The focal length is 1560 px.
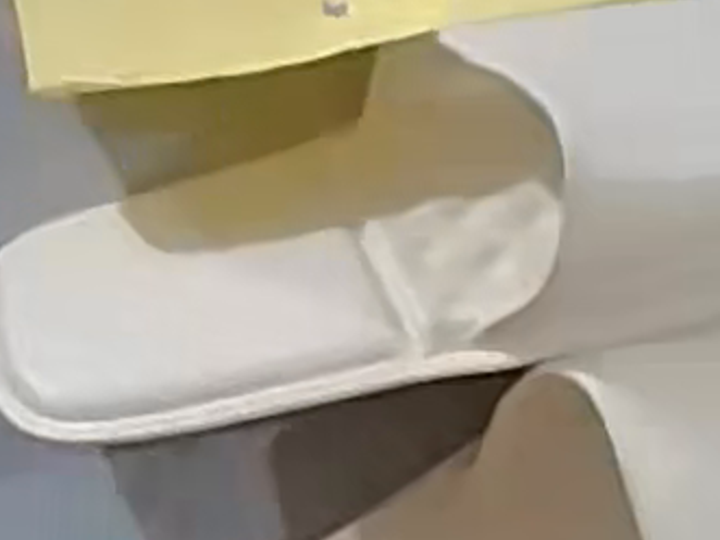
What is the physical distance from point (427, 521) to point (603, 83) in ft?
0.364

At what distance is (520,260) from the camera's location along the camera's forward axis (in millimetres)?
358

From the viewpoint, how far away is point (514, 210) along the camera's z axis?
0.369 meters

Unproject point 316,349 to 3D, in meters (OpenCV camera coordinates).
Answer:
(-0.010, 0.017, 0.343)

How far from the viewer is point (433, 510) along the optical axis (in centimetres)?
37.3

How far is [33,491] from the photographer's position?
14.98 inches

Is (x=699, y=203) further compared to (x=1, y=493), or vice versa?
(x=1, y=493)

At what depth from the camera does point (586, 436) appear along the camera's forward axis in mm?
380

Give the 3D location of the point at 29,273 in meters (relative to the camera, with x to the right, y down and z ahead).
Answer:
(-0.078, 0.001, 0.366)

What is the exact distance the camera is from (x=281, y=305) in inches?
13.90

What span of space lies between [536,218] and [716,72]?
0.053 meters

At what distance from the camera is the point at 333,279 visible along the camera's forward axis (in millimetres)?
358

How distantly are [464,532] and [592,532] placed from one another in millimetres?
31

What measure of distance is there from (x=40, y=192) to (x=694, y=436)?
0.563ft

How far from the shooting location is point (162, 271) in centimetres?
36.3

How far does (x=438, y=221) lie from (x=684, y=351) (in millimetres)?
64

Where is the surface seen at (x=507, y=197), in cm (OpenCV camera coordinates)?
(3.5, -1.7, 37.1)

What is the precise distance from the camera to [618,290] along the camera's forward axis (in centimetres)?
34.1

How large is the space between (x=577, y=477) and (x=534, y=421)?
17 millimetres
